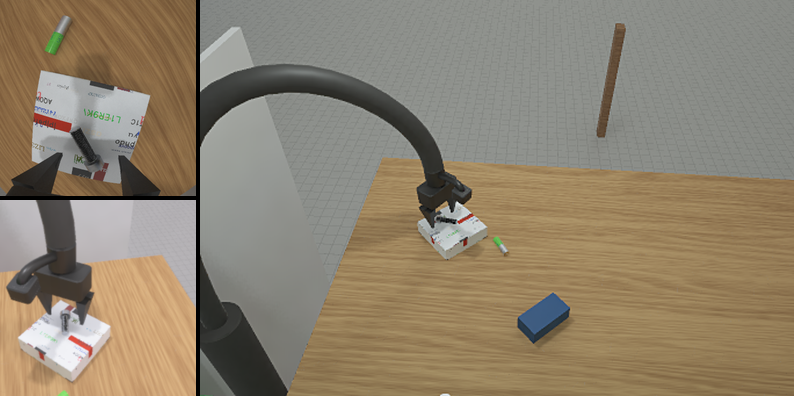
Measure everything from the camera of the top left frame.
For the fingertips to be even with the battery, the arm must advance 0.04 meters.
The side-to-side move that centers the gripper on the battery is 0.04 meters to the left.
